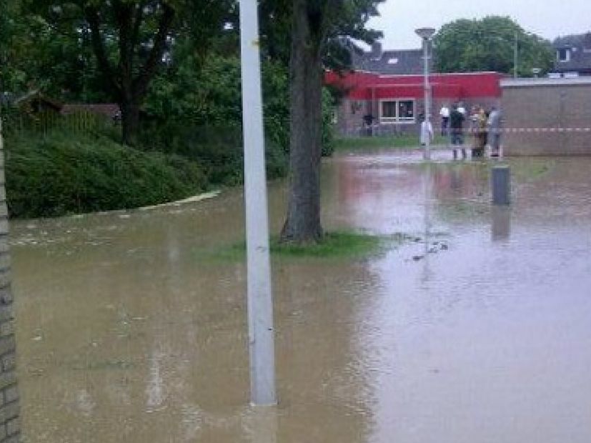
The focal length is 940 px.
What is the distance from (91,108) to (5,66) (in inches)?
330

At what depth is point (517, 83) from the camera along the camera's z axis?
30049mm

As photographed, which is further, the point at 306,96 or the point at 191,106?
the point at 191,106

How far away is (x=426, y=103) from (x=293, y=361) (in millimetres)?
22794

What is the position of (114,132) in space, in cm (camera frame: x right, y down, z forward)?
(-448, -221, 2349)

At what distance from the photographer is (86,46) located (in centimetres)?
2630

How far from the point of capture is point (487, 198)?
701 inches

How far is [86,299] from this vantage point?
9586 mm

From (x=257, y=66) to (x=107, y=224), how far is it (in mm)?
10663

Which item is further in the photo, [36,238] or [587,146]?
[587,146]

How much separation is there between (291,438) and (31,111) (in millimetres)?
18469

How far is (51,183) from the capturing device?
56.5ft

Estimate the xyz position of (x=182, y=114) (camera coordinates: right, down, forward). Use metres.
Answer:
(-3.18, -3.01, 26.68)

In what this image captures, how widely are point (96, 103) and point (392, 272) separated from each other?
2206cm

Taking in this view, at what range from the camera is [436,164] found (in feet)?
89.4

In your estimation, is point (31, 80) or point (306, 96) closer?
point (306, 96)

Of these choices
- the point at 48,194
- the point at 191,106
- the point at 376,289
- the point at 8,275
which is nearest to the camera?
the point at 8,275

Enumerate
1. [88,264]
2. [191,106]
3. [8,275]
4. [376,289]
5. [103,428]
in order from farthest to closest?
1. [191,106]
2. [88,264]
3. [376,289]
4. [103,428]
5. [8,275]

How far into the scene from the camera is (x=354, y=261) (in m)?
11.4

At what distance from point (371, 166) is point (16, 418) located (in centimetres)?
2504

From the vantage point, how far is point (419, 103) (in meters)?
57.4

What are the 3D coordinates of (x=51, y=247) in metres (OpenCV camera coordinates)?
(-3.44, 0.37, 13.41)

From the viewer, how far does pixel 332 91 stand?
42033 millimetres
